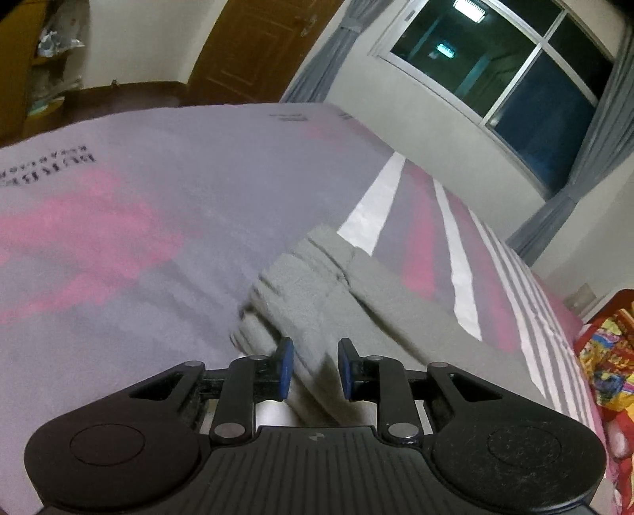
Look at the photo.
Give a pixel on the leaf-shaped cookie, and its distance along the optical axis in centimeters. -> not found
Give a pixel on the bed sheet, and its distance along the optical axis in centimeters. -> (x=139, y=222), 19.2 centimetres
Calculate the distance from point (x=73, y=211) to point (x=240, y=378). (in centimeters) -> 19.1 centimetres
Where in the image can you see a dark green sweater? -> can't see any dark green sweater
